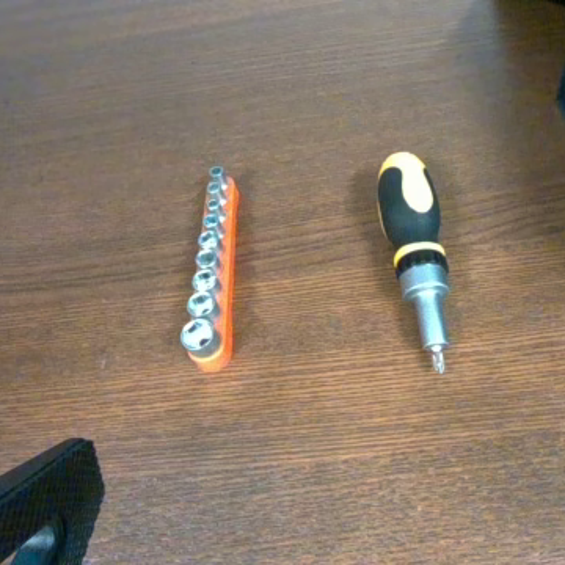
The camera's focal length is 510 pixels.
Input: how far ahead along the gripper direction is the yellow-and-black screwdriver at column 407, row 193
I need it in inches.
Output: 6.8
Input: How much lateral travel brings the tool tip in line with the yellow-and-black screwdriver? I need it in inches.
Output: 1.2 right
